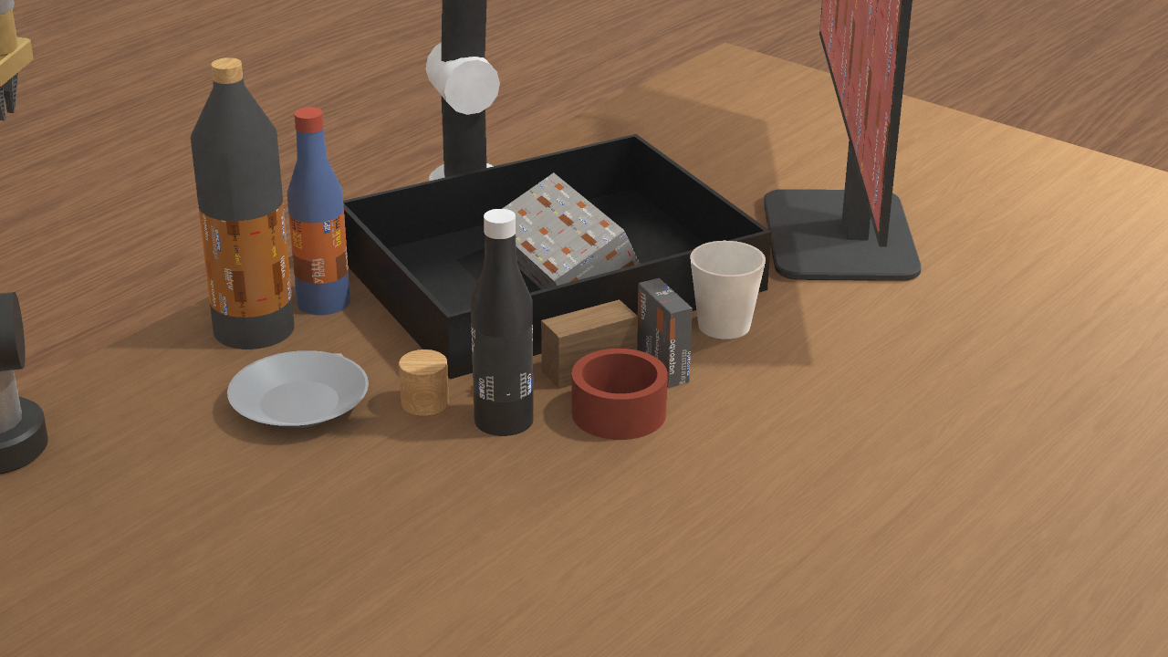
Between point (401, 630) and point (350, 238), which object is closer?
point (401, 630)

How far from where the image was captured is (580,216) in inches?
78.40

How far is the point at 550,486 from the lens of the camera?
1.704m

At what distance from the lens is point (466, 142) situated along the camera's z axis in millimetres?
2160

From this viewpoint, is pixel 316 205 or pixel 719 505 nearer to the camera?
pixel 719 505

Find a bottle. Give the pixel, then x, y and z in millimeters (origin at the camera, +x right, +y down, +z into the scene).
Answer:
(502,334), at (-79, 6, 1717)

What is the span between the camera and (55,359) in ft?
10.636

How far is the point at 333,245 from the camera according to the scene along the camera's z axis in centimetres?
194.4

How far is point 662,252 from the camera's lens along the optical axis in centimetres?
210.6

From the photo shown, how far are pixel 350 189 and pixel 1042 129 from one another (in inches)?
63.14

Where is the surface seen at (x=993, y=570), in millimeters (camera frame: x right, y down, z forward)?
(367, 217, 1597)

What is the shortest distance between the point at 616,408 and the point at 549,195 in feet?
1.230

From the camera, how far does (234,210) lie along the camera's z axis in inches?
72.11

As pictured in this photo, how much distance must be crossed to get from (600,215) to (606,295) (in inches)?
4.22

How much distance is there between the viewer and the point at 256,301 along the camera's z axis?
1.890 metres

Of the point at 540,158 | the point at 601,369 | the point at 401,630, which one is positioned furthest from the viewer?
the point at 540,158

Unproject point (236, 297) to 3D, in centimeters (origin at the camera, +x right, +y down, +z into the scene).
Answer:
(-36.7, -3.2, 188.5)

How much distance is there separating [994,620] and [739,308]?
504mm
